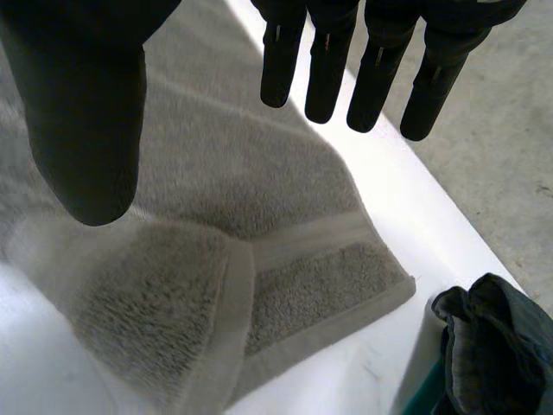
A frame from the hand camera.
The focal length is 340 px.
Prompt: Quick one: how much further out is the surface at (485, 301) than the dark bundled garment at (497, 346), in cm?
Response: By about 4.6 cm.

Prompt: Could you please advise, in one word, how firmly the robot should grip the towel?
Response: Gently

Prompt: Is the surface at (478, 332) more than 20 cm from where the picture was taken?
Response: yep

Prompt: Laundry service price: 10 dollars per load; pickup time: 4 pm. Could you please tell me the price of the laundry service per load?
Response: The laundry service costs 10 dollars per load.

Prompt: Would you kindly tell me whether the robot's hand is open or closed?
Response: The hand appears to be open, with its fingers extended.

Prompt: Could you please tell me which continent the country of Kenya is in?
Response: Africa

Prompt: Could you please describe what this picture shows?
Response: A black robotic hand is held above a grey towel on a white surface, with a dark bundled fabric item at the lower right and a bare grey floor beyond.

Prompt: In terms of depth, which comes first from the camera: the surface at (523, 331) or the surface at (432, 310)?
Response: The surface at (523, 331) is in front.

